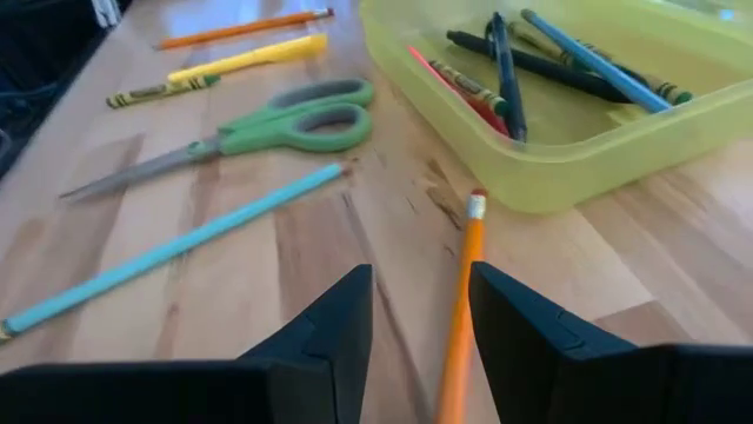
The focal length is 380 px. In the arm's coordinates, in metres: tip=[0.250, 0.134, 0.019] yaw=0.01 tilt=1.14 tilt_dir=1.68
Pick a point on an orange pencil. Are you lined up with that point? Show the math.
Orange pencil: pixel (460, 317)
Where the gripper would land if lowered straight down: (436, 338)
Offset right in the picture ≈ 0.009 m
Offset up in the picture ≈ 0.007 m
Picture right, in the arm's axes = (cos(yaw), sin(yaw)) = (cos(0.01), sin(0.01)) = (1.000, 0.010)
Picture up, in the arm's axes = (-sin(yaw), cos(yaw)) = (-0.010, 1.000)
Move = offset right × picture right + offset up × picture up = 0.009 × (1.000, 0.010) + 0.007 × (-0.010, 1.000) = (0.009, 0.007) m
New position = tip + move = (0.250, 0.134) + (0.009, 0.007) = (0.259, 0.141) m
Distance to move = √(0.009² + 0.007²) = 0.011 m
Lined up (within 0.02 m)? 0.011 < 0.02, so yes
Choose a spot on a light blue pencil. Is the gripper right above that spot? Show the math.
Light blue pencil: pixel (165, 250)
Where the gripper would land if lowered straight down: (436, 338)
Offset right in the picture ≈ -0.127 m
Offset up in the picture ≈ 0.053 m
Picture right, in the arm's axes = (cos(yaw), sin(yaw)) = (cos(0.01), sin(0.01)) = (1.000, 0.010)
Picture up, in the arm's axes = (-sin(yaw), cos(yaw)) = (-0.010, 1.000)
Move = offset right × picture right + offset up × picture up = -0.127 × (1.000, 0.010) + 0.053 × (-0.010, 1.000) = (-0.128, 0.052) m
New position = tip + move = (0.250, 0.134) + (-0.128, 0.052) = (0.122, 0.186) m
Distance to move = √((-0.128)² + 0.052²) = 0.138 m
Lined up (within 0.02 m)? 0.138 ≥ 0.02, so no
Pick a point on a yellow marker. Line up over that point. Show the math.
Yellow marker: pixel (245, 58)
Where the gripper would land if lowered straight down: (436, 338)
Offset right in the picture ≈ -0.136 m
Offset up in the picture ≈ 0.254 m
Picture right, in the arm's axes = (cos(yaw), sin(yaw)) = (cos(0.01), sin(0.01)) = (1.000, 0.010)
Picture up, in the arm's axes = (-sin(yaw), cos(yaw)) = (-0.010, 1.000)
Move = offset right × picture right + offset up × picture up = -0.136 × (1.000, 0.010) + 0.254 × (-0.010, 1.000) = (-0.139, 0.253) m
New position = tip + move = (0.250, 0.134) + (-0.139, 0.253) = (0.111, 0.387) m
Distance to move = √((-0.139)² + 0.253²) = 0.289 m
Lined up before the move (within 0.02 m)? 0.289 ≥ 0.02, so no
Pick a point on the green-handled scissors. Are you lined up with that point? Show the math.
Green-handled scissors: pixel (245, 133)
Where the gripper would land if lowered straight down: (436, 338)
Offset right in the picture ≈ -0.108 m
Offset up in the picture ≈ 0.142 m
Picture right, in the arm's axes = (cos(yaw), sin(yaw)) = (cos(0.01), sin(0.01)) = (1.000, 0.010)
Picture up, in the arm's axes = (-sin(yaw), cos(yaw)) = (-0.010, 1.000)
Move = offset right × picture right + offset up × picture up = -0.108 × (1.000, 0.010) + 0.142 × (-0.010, 1.000) = (-0.109, 0.141) m
New position = tip + move = (0.250, 0.134) + (-0.109, 0.141) = (0.141, 0.275) m
Distance to move = √((-0.109)² + 0.141²) = 0.178 m
Lined up (within 0.02 m)? 0.178 ≥ 0.02, so no
